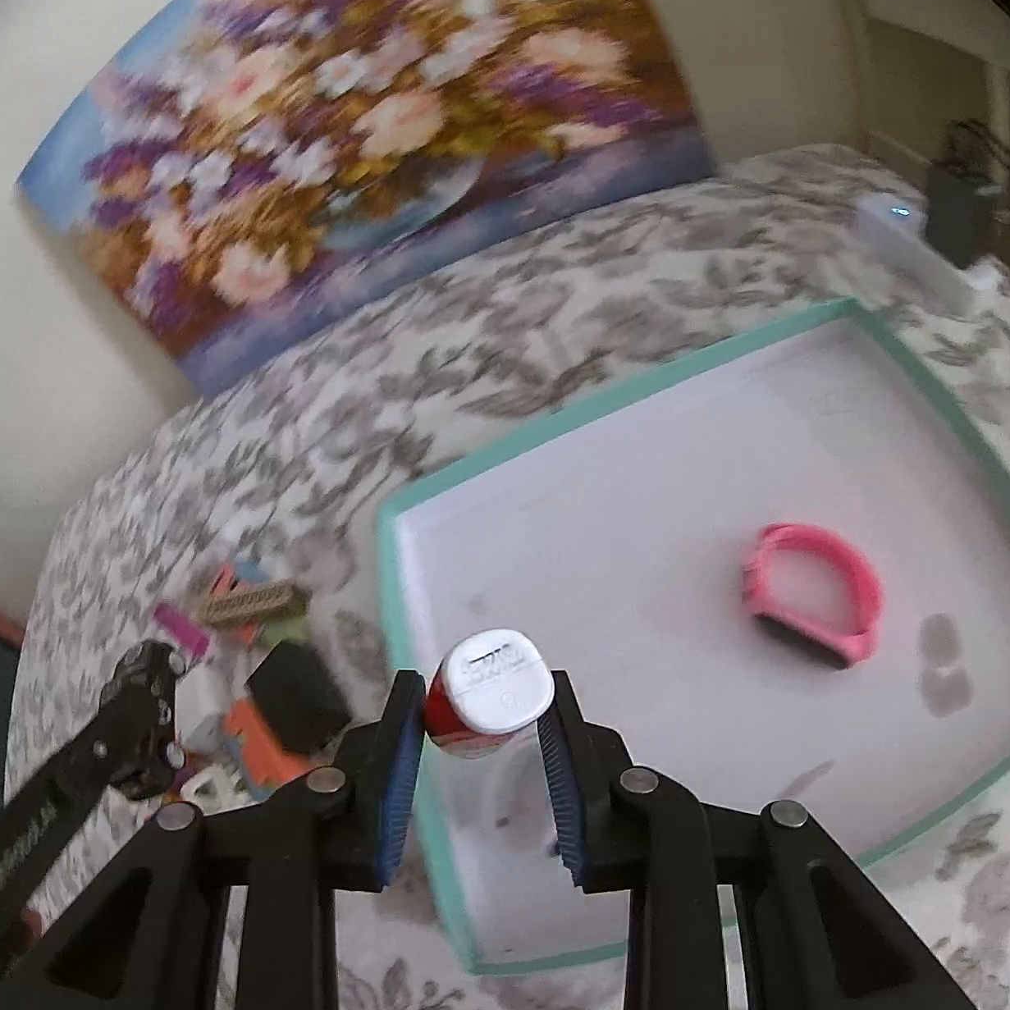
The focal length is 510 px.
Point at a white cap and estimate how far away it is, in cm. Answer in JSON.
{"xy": [495, 675], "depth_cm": 9.2}
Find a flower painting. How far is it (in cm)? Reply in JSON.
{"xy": [290, 145], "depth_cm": 30.8}
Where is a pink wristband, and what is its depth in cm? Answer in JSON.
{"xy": [846, 649], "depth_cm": 14.7}
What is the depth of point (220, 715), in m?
0.274
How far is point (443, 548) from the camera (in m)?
0.270
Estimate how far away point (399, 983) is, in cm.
17.5
